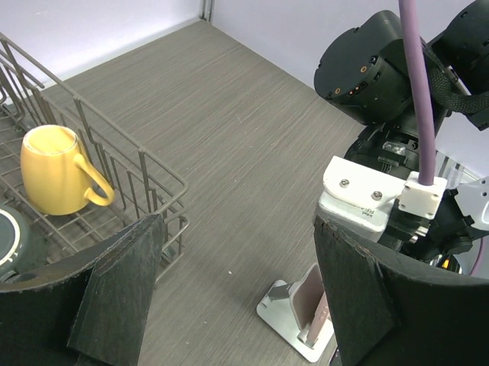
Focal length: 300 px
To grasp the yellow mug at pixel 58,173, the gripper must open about 8.3 centimeters.
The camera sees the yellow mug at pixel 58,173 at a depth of 35.7 centimeters.
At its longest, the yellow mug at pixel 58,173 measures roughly 11.9 centimeters.
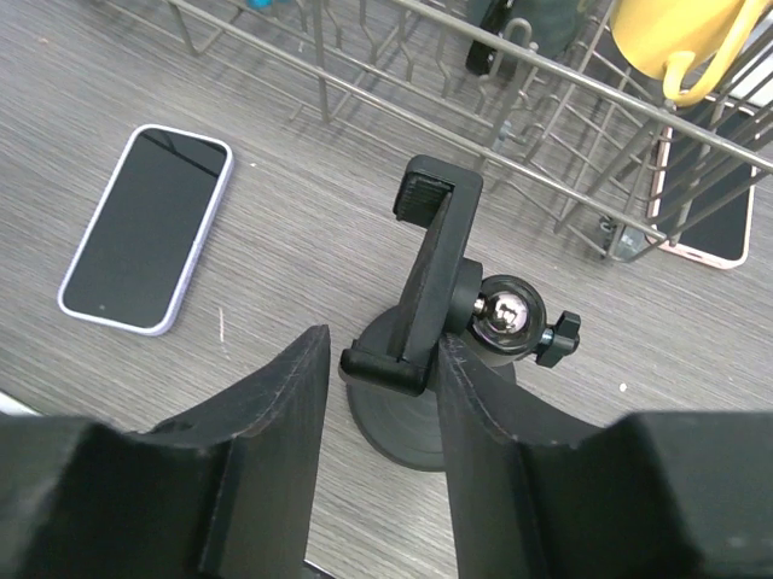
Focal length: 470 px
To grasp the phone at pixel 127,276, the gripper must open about 8.0 centimeters.
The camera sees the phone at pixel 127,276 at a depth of 31.3 centimeters.
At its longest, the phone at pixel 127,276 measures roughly 15.0 centimeters.
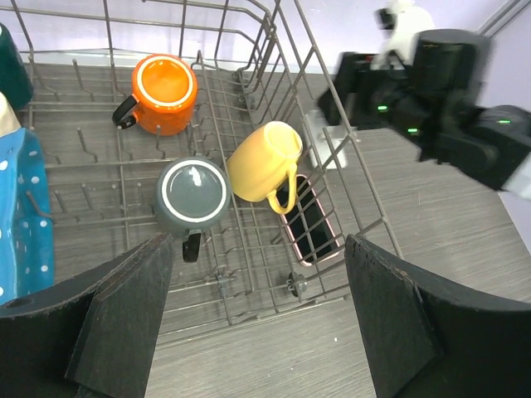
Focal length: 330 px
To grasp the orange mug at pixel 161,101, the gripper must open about 7.7 centimeters.
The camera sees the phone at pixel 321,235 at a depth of 53.4 centimeters.
